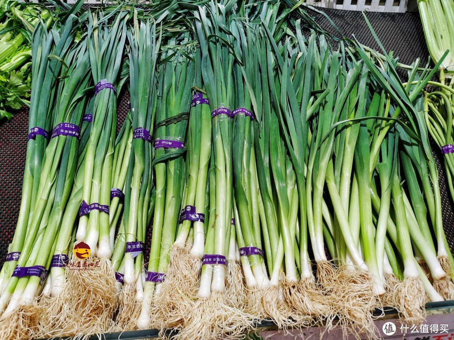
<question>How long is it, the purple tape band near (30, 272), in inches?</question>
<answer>2.1 inches</answer>
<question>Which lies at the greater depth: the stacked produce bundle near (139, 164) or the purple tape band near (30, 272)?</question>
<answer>The stacked produce bundle</answer>
